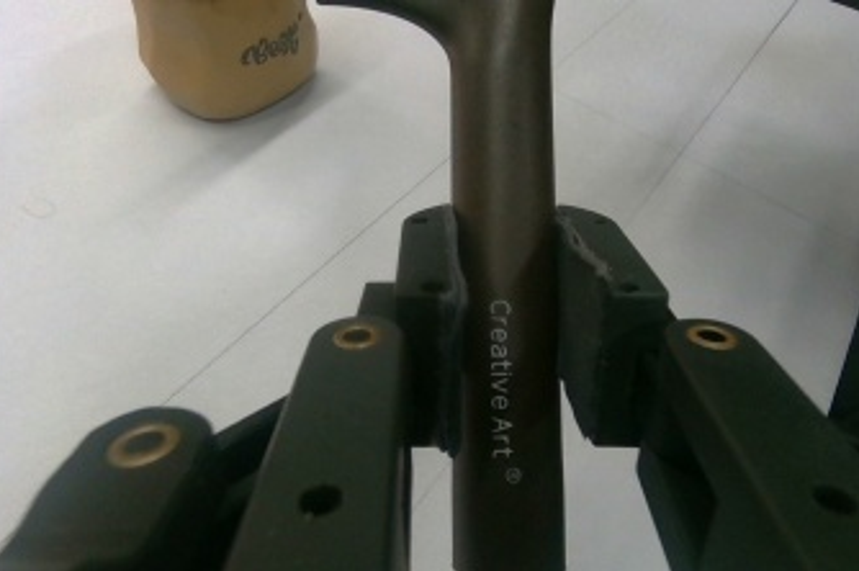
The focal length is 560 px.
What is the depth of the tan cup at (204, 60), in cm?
25.6
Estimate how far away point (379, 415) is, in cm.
6.5
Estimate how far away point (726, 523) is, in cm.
6.1
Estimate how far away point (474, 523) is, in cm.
9.3
